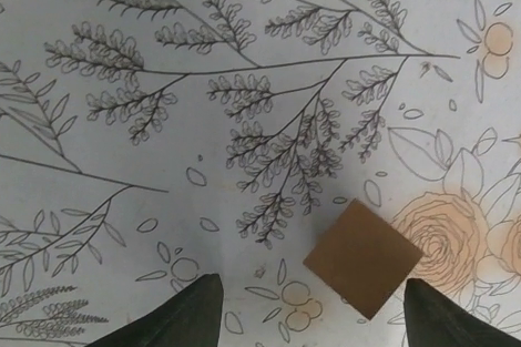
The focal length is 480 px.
width across the small brown block (inches):
1.1
